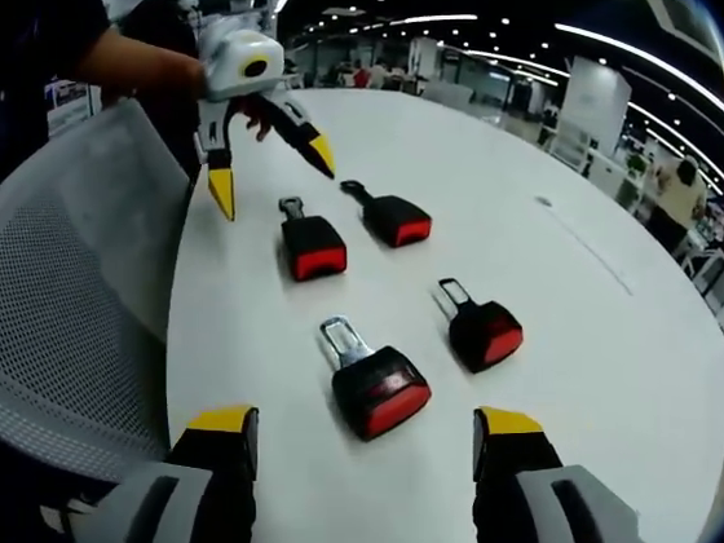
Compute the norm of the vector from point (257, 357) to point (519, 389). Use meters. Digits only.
0.205
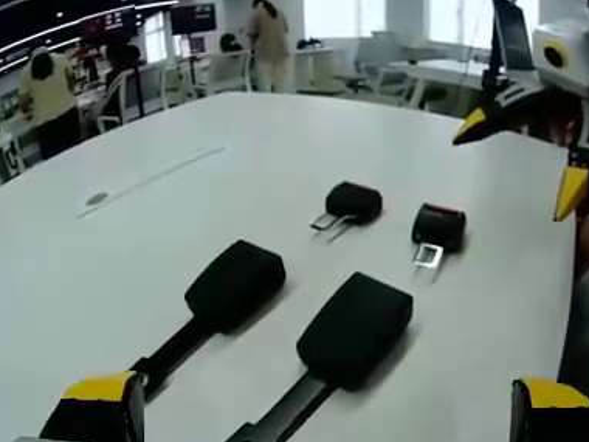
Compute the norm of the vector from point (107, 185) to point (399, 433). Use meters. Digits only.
0.578
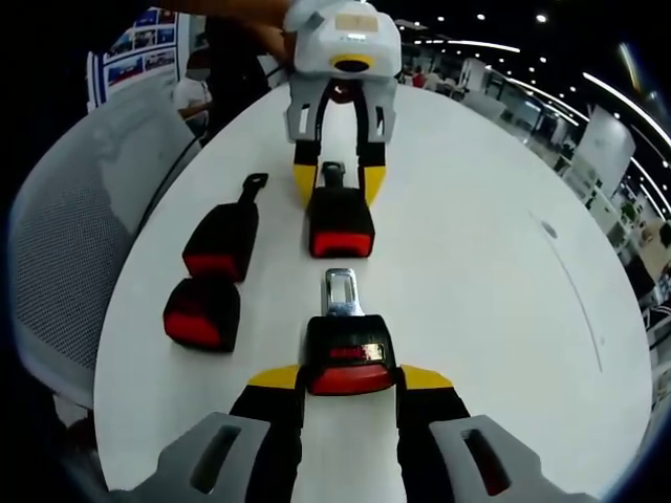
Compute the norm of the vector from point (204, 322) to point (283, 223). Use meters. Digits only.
0.122
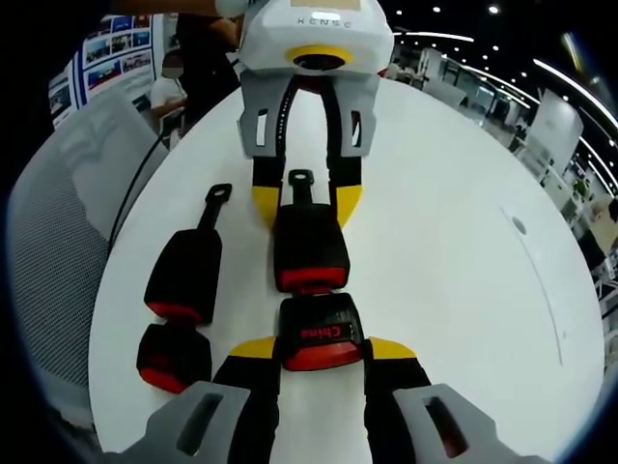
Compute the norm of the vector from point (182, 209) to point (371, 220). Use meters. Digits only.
0.212
